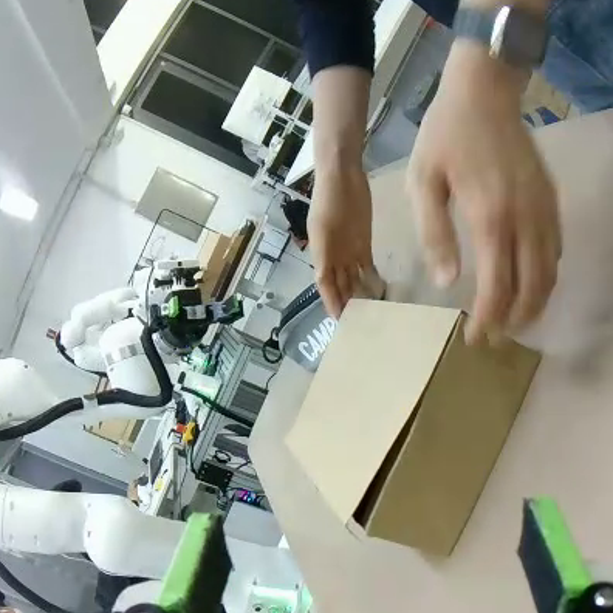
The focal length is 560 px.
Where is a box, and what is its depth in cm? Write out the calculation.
Location: (406, 415)
Edges: (354, 529), (455, 310)
Size in the image = sqrt((455 - 354)**2 + (529 - 310)**2) = 241 px
True size ~ 18.7 cm
Depth = focal length * true size / size in the image = 560 * 18.7 / 241 = 43.5 cm
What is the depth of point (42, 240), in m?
5.055
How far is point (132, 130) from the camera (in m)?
5.378
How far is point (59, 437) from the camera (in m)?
5.257
